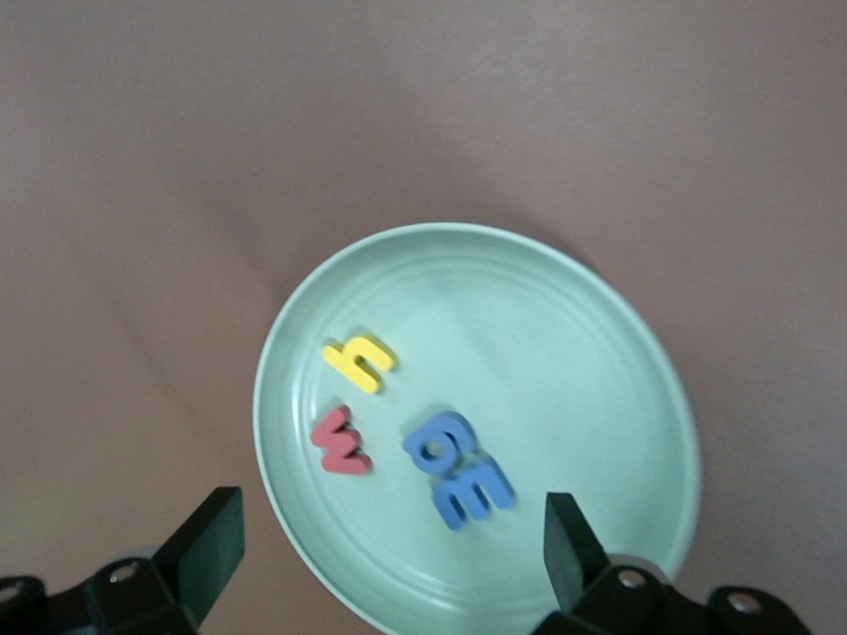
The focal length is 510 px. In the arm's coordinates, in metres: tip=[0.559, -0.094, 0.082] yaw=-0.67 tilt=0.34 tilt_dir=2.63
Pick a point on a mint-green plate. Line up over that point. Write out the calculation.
Mint-green plate: pixel (507, 336)
Where the gripper would land: (461, 434)
Error right in the picture: about 0.020 m
Error up in the picture: about 0.045 m
Picture right, in the arm's axes = (cos(yaw), sin(yaw)) = (cos(-0.67), sin(-0.67)) = (0.784, -0.621)
Picture up, in the arm's axes = (-sin(yaw), cos(yaw)) = (0.621, 0.784)
Move = error right * picture right + error up * picture up = 0.020 * (0.784, -0.621) + 0.045 * (0.621, 0.784) = (0.044, 0.023) m
New position = tip + move = (0.559, -0.094) + (0.044, 0.023) = (0.603, -0.071) m
Length of the move = sqrt(0.044^2 + 0.023^2) = 0.050 m
Lined up before moving (within 0.02 m)? 0.050 >= 0.02, so no
